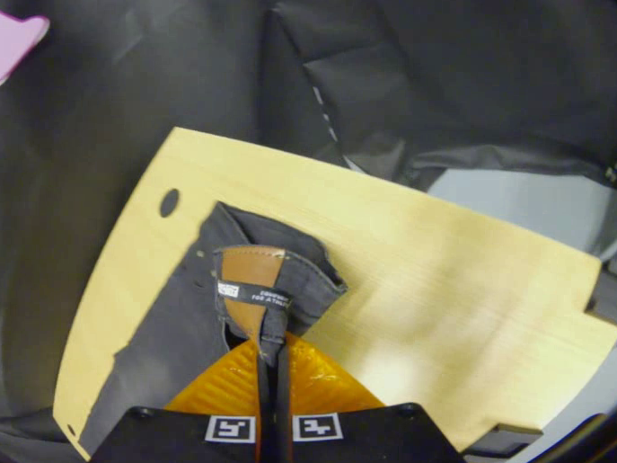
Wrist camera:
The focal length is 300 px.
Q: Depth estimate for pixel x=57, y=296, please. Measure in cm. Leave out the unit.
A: 41.4
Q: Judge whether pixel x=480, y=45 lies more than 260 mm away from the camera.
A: Yes.
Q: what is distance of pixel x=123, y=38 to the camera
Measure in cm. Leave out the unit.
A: 32.0
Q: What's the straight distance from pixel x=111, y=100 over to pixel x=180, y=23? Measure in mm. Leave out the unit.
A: 219
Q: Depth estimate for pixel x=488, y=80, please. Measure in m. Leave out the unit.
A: 0.547
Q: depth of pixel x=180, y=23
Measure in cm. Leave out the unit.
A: 37.5
